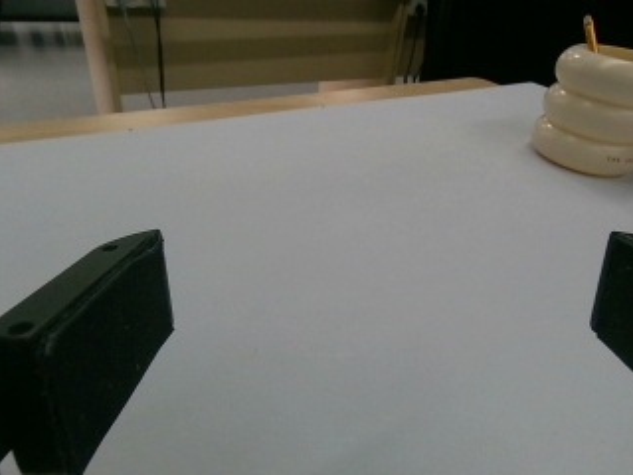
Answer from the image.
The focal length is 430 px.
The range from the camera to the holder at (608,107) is 35.4 cm.
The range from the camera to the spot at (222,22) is 148.2 cm.
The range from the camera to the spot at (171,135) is 37.6 cm.
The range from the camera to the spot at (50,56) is 284.0 cm.
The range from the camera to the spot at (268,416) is 16.8 cm.
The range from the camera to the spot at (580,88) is 36.2 cm.
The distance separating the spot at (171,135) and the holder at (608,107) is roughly 37.6 cm.
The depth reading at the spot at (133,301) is 7.8 cm.
